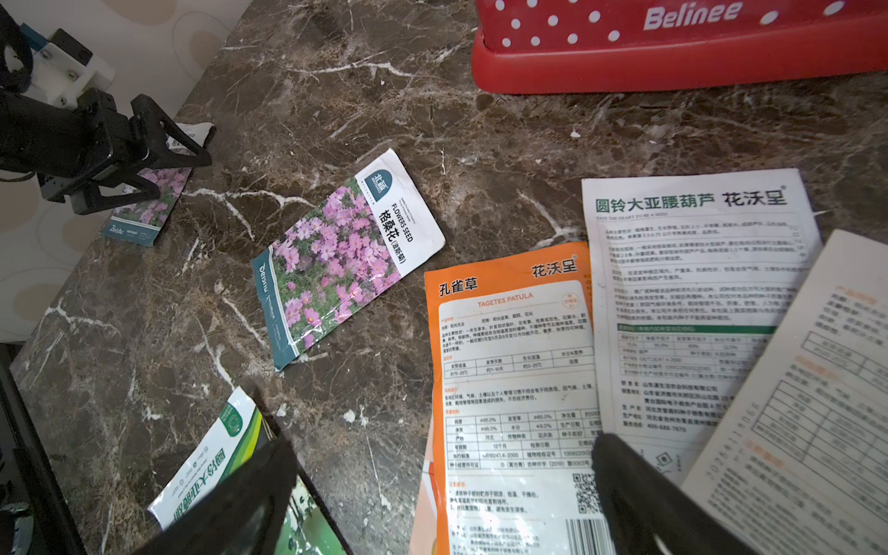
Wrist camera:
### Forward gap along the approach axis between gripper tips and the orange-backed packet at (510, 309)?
The orange-backed packet at (510, 309) is 0.104 m ahead.

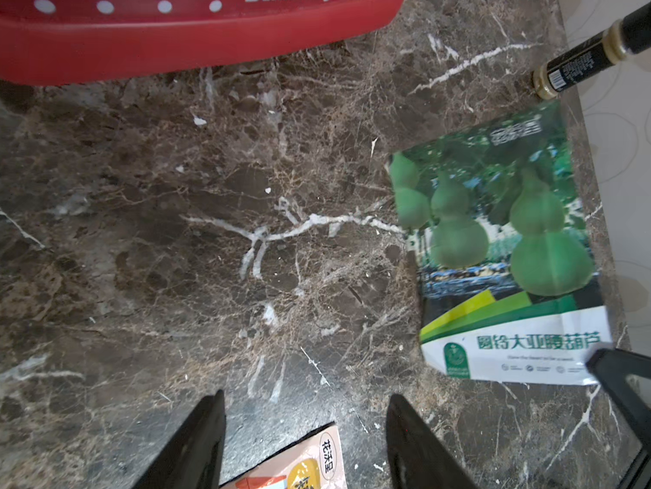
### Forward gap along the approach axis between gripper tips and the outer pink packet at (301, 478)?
The outer pink packet at (301, 478) is 0.040 m ahead.

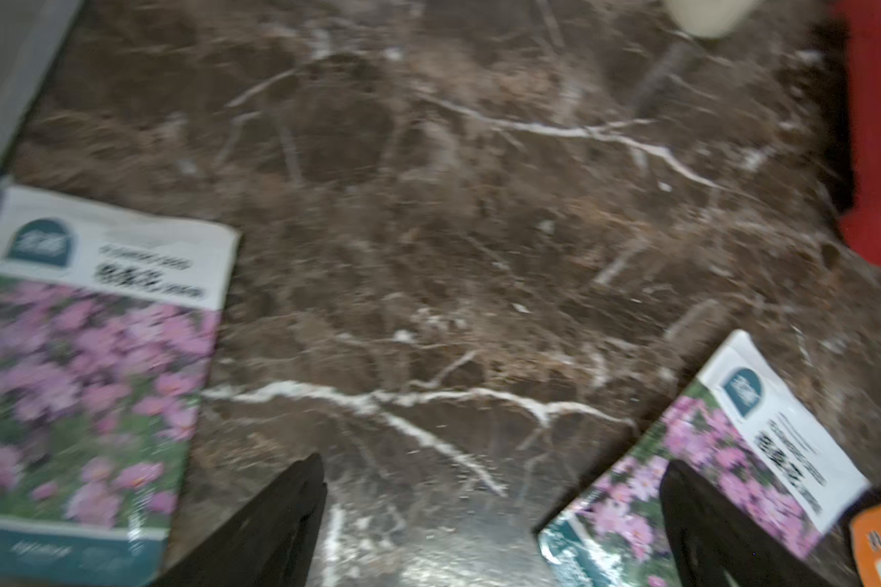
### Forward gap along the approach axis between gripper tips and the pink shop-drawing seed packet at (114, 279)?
The pink shop-drawing seed packet at (114, 279) is 0.096 m ahead.

